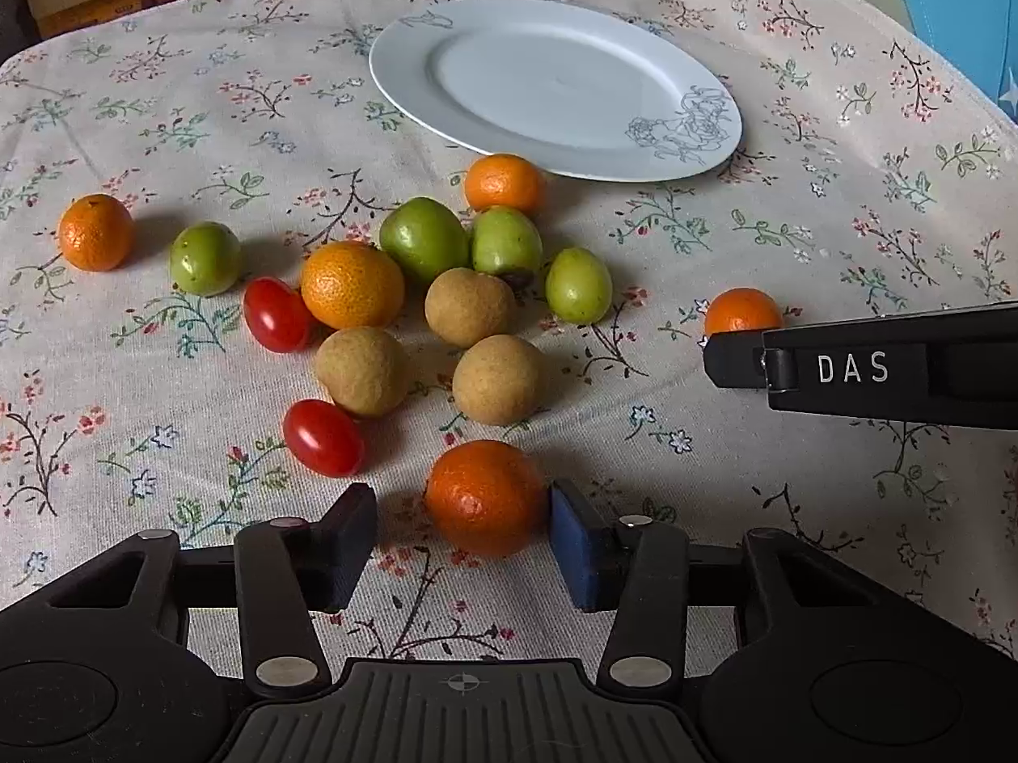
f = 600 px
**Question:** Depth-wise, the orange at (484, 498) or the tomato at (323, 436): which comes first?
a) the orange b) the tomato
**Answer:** a)

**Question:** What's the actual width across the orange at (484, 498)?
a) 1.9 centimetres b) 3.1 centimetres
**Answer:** b)

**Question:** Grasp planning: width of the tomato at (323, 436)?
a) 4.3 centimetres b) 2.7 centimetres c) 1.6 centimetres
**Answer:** b)

